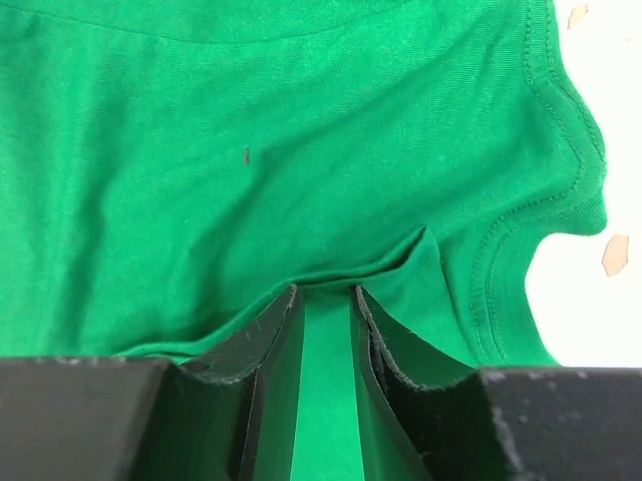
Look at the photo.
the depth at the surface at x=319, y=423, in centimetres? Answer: Estimated at 19.6 centimetres.
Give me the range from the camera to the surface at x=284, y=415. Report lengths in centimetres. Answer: It's roughly 9.6 centimetres from the lens.
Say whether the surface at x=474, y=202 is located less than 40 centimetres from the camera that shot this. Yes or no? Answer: Yes.
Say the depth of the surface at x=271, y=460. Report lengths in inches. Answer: Maybe 3.0 inches.
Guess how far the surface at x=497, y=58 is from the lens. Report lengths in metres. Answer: Roughly 0.147 metres from the viewpoint.
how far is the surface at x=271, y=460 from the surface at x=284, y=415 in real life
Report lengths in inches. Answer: Around 0.7 inches, point to point.
